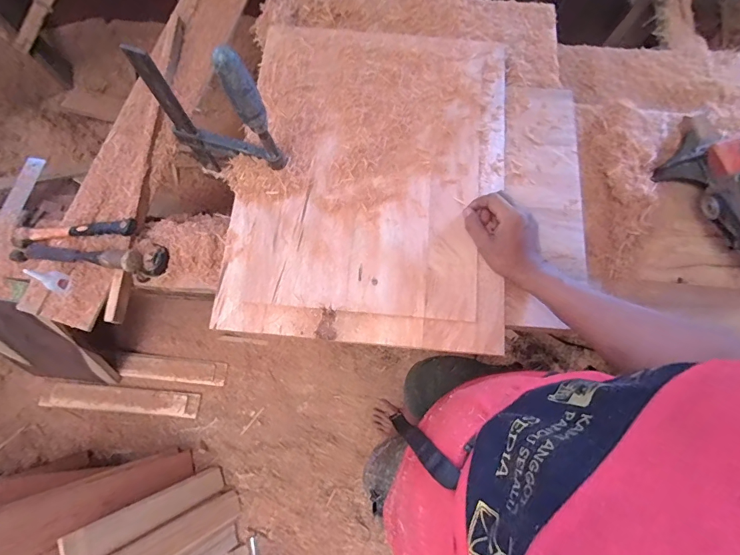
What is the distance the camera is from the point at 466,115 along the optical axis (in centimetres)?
64.2

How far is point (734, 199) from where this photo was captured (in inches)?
23.36

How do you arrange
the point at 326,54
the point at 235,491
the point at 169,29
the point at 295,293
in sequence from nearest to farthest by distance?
the point at 295,293 → the point at 326,54 → the point at 169,29 → the point at 235,491

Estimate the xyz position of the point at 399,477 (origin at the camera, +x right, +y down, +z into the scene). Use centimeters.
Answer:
(3.9, 27.0, 54.5)

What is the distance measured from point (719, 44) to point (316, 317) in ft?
6.990

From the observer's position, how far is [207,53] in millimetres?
889

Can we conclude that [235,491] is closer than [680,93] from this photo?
No

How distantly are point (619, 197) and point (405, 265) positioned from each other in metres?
0.384

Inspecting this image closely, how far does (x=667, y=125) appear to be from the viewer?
74.1cm

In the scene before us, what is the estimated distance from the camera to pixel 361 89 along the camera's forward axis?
0.646 meters

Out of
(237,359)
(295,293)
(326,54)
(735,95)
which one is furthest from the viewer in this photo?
(237,359)

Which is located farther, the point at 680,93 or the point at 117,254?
the point at 680,93

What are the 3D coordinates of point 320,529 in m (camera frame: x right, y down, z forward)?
(-0.162, 0.824, 1.318)

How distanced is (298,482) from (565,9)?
1.723 meters

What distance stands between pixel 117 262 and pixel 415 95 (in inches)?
23.76

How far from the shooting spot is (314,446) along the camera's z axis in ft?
4.574

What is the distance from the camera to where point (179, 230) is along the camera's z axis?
809 mm

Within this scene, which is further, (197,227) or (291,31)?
(197,227)

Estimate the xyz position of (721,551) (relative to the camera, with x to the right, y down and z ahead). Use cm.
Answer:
(14.3, 11.2, 16.5)

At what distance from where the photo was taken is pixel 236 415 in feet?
4.613

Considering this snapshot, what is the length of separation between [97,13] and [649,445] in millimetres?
2191

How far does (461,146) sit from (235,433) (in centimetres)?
121.9

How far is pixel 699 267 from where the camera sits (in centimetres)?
66.9
